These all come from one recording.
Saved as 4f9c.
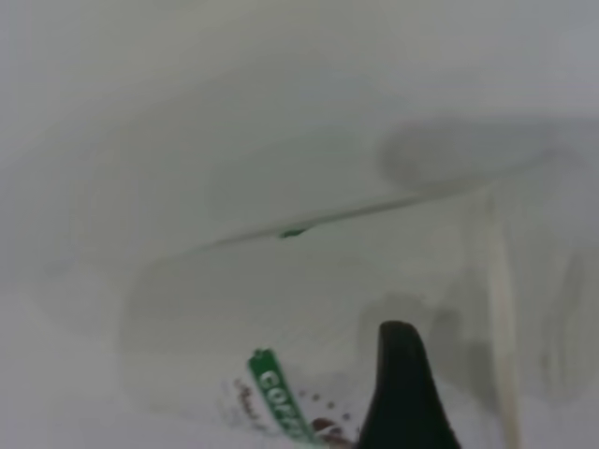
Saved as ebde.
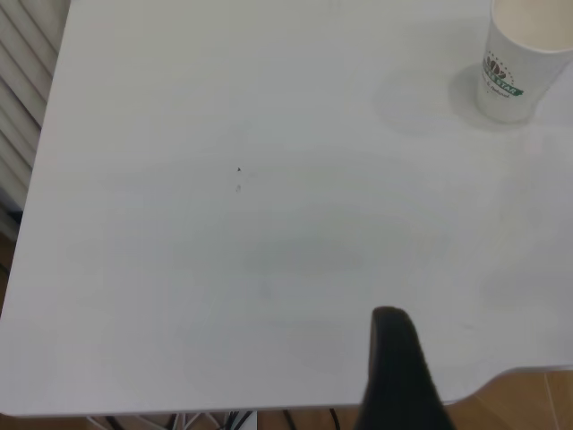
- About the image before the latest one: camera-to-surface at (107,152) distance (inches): 10.4
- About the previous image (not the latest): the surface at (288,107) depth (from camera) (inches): 9.5
